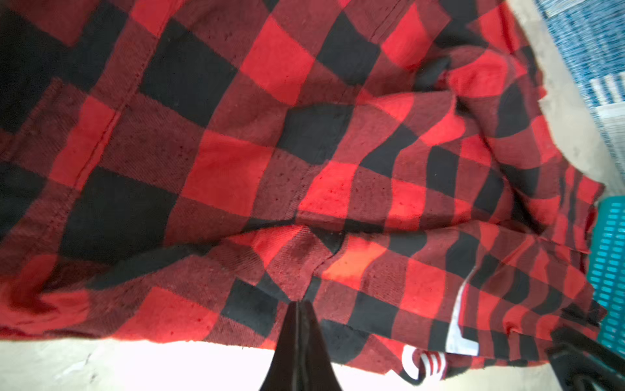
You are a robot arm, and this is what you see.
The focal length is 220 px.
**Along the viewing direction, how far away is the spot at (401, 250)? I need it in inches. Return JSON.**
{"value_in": 6.7}

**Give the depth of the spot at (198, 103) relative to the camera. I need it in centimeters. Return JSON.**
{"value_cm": 11.8}

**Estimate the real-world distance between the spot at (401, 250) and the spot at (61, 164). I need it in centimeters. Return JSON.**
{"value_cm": 20.6}

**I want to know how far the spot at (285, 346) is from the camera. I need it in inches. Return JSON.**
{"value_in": 2.5}

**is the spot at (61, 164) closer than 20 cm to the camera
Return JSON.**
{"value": true}

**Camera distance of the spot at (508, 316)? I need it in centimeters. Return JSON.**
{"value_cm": 26.5}

